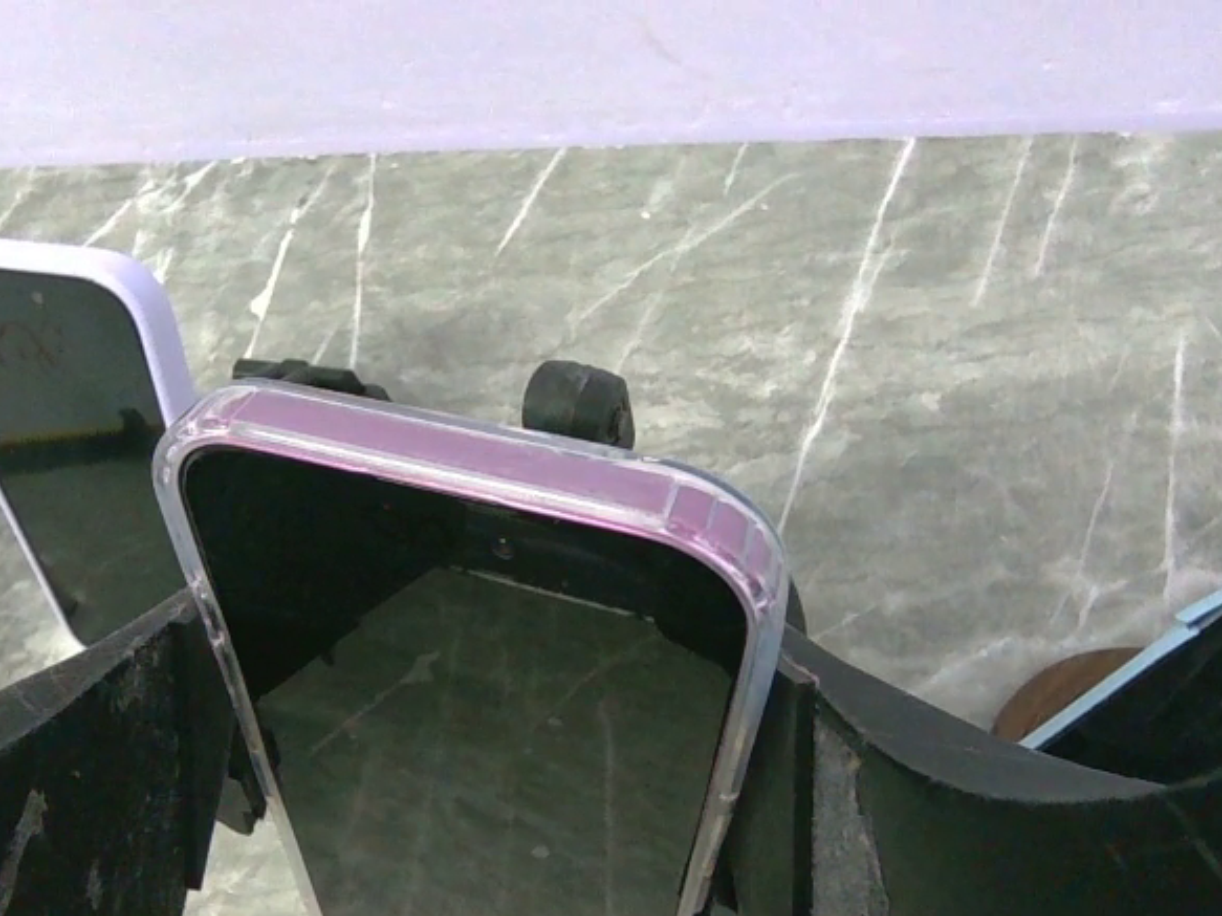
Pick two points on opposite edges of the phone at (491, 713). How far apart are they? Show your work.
Real size ≈ 7.2 cm
Edges: (221, 660), (745, 763)
Size in pixels = √((745 - 221)² + (763 - 660)²) = 534 px
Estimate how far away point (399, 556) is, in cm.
10.6
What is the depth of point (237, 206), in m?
0.436
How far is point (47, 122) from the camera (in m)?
0.458
